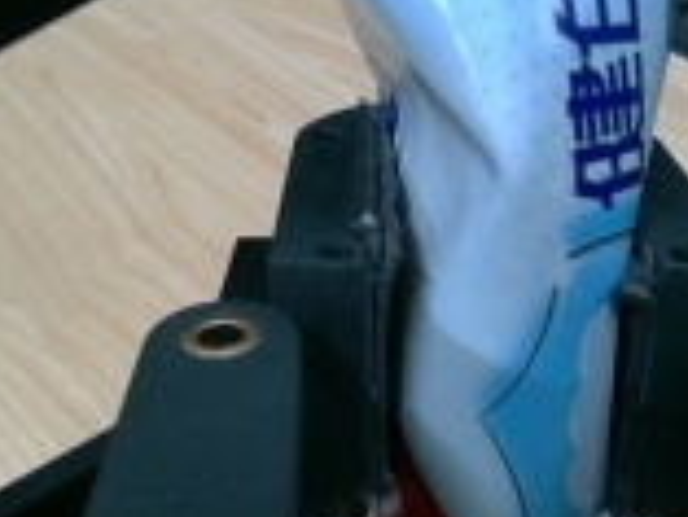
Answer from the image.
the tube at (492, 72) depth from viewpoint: 6.9 cm
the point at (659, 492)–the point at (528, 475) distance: 1.3 cm
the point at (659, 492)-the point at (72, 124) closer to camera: The point at (659, 492)
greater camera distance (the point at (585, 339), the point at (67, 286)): The point at (67, 286)
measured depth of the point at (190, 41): 54.8 cm
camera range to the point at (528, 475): 8.3 cm
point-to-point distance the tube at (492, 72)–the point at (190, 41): 50.2 cm
